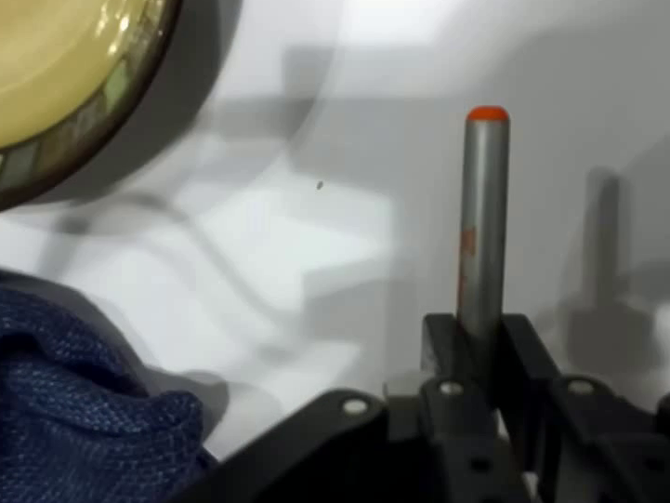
Quick one: depth of point x=513, y=434?
=> 144 millimetres
What is the distance between the camera and point x=214, y=223?
=> 267 millimetres
How far from the camera would you say point x=143, y=312 is?
=> 284 millimetres
